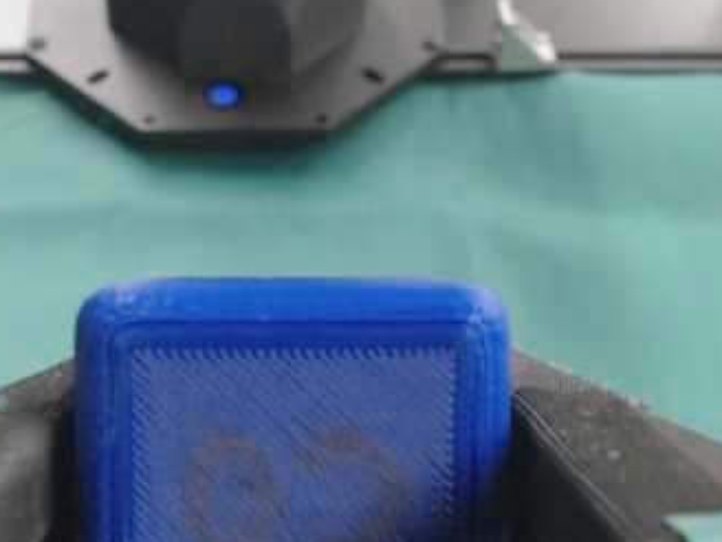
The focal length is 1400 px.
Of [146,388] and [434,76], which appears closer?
[146,388]

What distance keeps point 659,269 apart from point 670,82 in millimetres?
116

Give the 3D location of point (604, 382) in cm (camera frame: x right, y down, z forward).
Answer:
(9.8, 4.5, 57.2)

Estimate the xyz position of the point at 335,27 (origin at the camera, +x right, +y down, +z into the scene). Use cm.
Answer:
(-1.2, -11.4, 66.1)

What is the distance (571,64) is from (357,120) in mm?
112

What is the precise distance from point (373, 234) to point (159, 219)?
94 millimetres

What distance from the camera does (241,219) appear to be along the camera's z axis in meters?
0.617

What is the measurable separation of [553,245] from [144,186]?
0.601ft

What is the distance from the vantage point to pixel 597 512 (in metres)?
0.118

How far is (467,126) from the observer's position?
665 mm

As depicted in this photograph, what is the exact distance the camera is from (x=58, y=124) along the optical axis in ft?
2.125

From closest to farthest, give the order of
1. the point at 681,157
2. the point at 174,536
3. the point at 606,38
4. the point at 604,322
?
the point at 174,536 < the point at 604,322 < the point at 681,157 < the point at 606,38

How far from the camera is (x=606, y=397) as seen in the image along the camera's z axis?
0.472 feet

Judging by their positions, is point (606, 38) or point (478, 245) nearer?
point (478, 245)

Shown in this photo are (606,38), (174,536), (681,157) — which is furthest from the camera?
(606,38)

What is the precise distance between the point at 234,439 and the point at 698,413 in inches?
17.42

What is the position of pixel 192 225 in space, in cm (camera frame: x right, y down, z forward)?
(-7.4, -2.0, 61.3)

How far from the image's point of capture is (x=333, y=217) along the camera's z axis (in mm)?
622

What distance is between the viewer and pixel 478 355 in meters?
0.149

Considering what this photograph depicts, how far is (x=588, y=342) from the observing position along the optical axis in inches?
23.01

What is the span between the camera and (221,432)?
0.486ft

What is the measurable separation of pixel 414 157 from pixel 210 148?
0.094 metres

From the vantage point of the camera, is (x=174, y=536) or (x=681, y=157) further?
(x=681, y=157)
